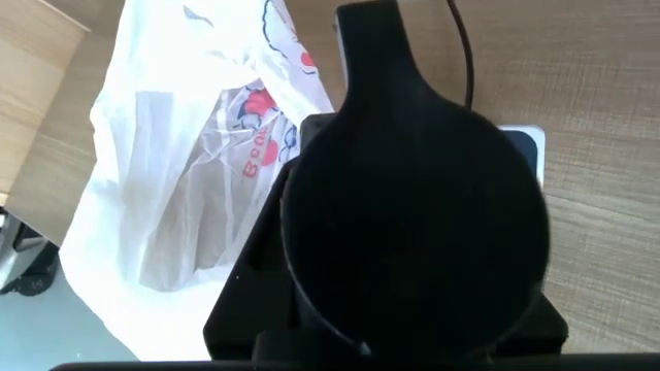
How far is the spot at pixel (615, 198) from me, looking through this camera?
19.5cm
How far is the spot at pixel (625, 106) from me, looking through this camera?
20.5cm
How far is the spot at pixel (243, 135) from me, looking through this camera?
34.9cm
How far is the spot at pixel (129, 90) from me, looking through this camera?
32.3cm
